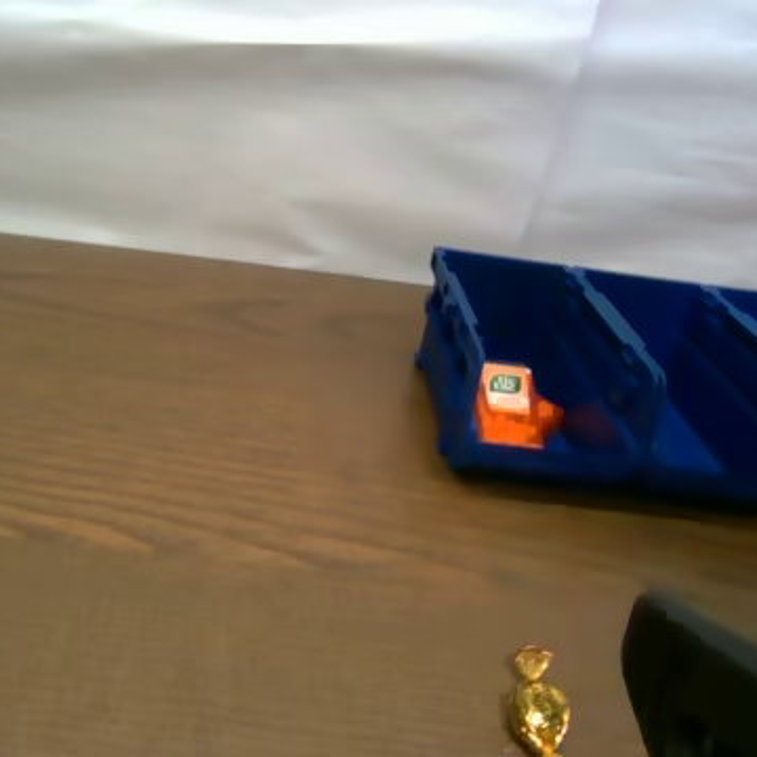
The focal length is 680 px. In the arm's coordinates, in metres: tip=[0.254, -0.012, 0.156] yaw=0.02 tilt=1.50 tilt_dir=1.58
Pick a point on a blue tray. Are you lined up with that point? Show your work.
Blue tray: at (718, 474)
Going straight down, the gripper lands: below the image
Error right in the image ~ 0.251 m
Error up in the image ~ 0.250 m
Image right, in the arm's axes = (cos(yaw), sin(yaw)) = (cos(0.02), sin(0.02)) = (1.000, 0.020)
Image up, in the arm's axes = (-sin(yaw), cos(yaw)) = (-0.020, 1.000)
Move = error right * image right + error up * image up = 0.251 * (1.000, 0.020) + 0.250 * (-0.020, 1.000) = (0.246, 0.255) m
New position = tip + move = (0.254, -0.012) + (0.246, 0.255) = (0.500, 0.243) m
Distance to move = sqrt(0.246**2 + 0.255**2) = 0.354 m
Lined up (within 0.02 m)? 0.354 >= 0.02, so no
